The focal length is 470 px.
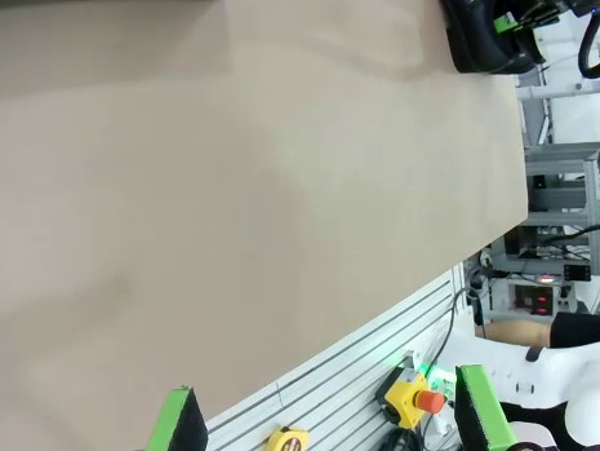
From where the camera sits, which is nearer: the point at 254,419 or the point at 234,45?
the point at 234,45

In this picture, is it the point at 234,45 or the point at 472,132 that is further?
the point at 472,132

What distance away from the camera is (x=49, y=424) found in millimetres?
289

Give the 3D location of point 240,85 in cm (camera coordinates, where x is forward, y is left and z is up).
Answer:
(40.8, 5.4, 12.5)

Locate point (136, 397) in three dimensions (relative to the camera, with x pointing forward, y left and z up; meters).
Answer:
(0.339, 0.131, -0.134)

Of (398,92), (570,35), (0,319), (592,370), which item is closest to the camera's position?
(0,319)

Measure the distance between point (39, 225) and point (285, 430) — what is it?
45.6cm

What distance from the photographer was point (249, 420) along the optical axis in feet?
1.927

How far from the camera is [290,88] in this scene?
449mm

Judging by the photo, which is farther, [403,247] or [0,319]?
[403,247]

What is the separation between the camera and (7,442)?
0.264 meters

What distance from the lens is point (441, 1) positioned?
649mm

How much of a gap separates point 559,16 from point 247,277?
59.0 centimetres

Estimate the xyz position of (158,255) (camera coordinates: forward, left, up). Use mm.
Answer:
(357, 111, -22)

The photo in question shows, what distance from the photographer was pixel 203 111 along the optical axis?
0.382 m

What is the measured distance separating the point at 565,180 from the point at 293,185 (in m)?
2.931

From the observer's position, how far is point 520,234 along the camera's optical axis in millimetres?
2604

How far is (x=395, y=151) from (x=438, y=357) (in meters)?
0.459

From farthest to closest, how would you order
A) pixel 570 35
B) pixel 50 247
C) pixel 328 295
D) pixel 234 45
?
1. pixel 570 35
2. pixel 328 295
3. pixel 234 45
4. pixel 50 247

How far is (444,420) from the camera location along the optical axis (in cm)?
87.4

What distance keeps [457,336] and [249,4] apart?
0.739 metres

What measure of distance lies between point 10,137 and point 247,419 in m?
0.461

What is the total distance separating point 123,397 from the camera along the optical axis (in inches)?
13.06
